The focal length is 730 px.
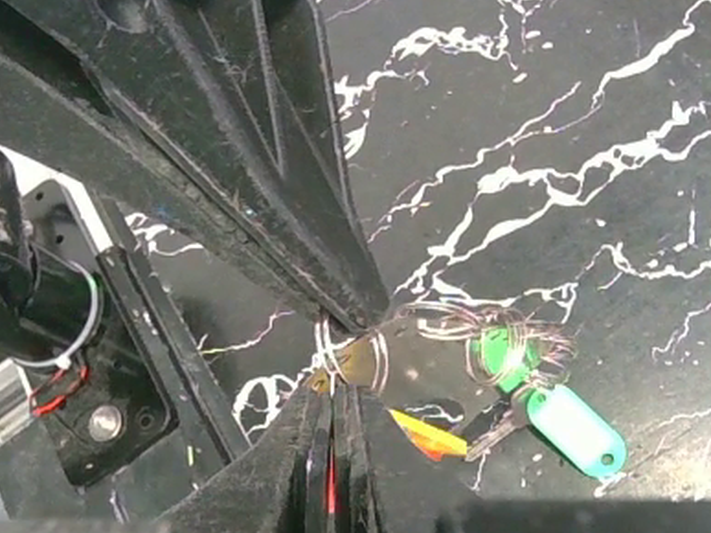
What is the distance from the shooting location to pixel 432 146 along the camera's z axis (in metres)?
0.40

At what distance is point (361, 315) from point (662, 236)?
0.797 ft

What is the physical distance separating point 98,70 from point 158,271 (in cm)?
31.4

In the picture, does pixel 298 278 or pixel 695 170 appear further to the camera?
pixel 695 170

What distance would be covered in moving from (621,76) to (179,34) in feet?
1.04

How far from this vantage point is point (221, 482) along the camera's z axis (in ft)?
0.30

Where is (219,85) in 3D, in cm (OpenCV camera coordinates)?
(-2.5, -3.4, 13.6)

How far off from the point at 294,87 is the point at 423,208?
0.749 feet

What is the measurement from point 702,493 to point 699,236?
0.389 feet

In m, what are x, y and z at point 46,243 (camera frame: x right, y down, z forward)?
(-0.194, -0.014, 0.453)

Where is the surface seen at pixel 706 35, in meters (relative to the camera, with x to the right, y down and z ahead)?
(0.182, -0.119, 0.379)

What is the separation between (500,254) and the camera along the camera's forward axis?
366 millimetres

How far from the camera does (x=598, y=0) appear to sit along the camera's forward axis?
0.41 m

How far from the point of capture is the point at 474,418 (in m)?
0.34

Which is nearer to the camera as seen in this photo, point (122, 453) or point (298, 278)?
point (298, 278)

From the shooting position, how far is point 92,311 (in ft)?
1.32

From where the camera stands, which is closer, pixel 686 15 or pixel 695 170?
pixel 695 170

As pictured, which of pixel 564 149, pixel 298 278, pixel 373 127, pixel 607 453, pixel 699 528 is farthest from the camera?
pixel 373 127

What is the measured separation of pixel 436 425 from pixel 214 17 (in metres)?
0.24

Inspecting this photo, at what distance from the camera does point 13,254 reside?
318mm

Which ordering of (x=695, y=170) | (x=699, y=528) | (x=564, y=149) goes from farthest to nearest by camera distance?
(x=564, y=149) > (x=695, y=170) > (x=699, y=528)

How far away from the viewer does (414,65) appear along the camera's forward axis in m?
0.43

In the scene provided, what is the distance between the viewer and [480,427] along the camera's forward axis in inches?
13.22
